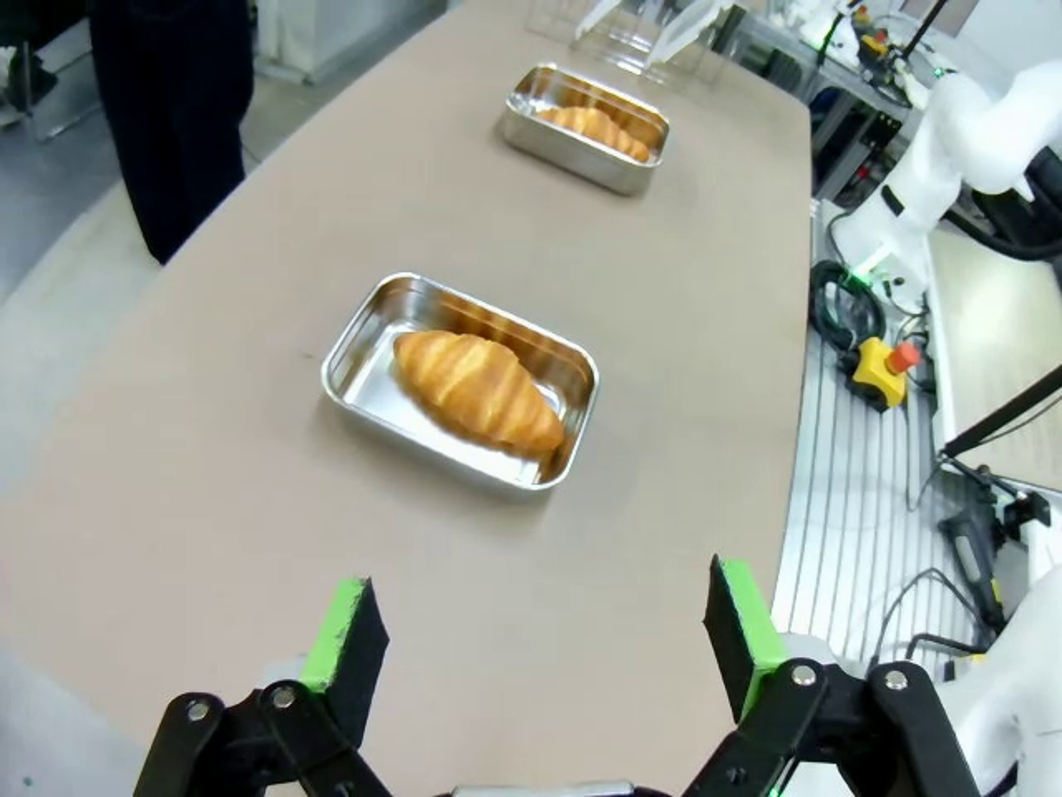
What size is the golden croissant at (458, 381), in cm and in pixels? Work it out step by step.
Physical size ≈ 13.0 cm
Edges: (397, 360), (557, 416)
Size in pixels = sqrt((557 - 397)^2 + (416 - 360)^2) = 170 px
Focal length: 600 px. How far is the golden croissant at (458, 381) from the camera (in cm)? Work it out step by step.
Depth = focal length * physical size / size in pixels = 600 * 13.0 / 170 = 45.9 cm
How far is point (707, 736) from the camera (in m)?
0.395
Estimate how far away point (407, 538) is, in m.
0.412
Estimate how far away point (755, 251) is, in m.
0.667
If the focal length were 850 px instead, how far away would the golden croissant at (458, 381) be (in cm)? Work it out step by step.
Depth = focal length * physical size / size in pixels = 850 * 13.0 / 170 = 65.0 cm
